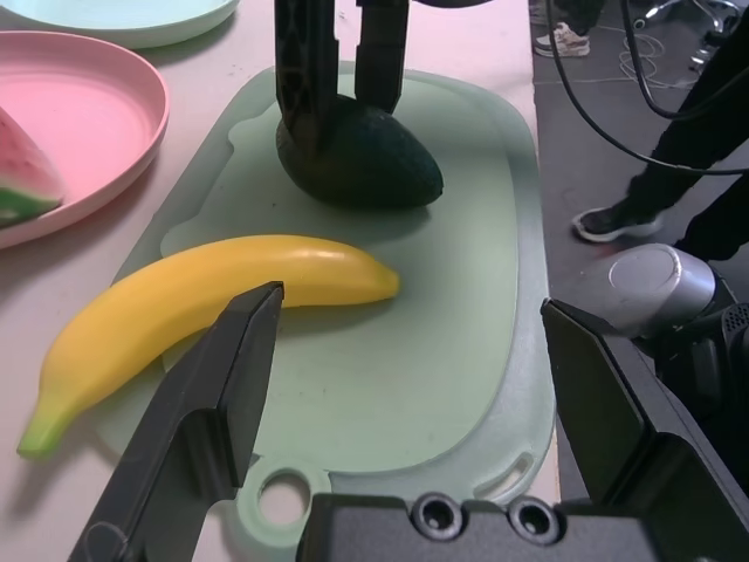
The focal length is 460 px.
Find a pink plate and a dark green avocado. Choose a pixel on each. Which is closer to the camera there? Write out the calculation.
Pink plate: pixel (84, 96), depth ≈ 31.1 cm
Dark green avocado: pixel (370, 164), depth ≈ 24.7 cm
Compare the depths: 24.7 < 31.1
Closer: dark green avocado
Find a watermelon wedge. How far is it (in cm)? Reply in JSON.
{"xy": [29, 178], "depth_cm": 22.4}
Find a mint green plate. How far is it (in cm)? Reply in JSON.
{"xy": [406, 397], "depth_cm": 20.5}
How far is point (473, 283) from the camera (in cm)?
24.5
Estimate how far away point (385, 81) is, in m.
0.27
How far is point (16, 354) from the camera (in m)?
0.21
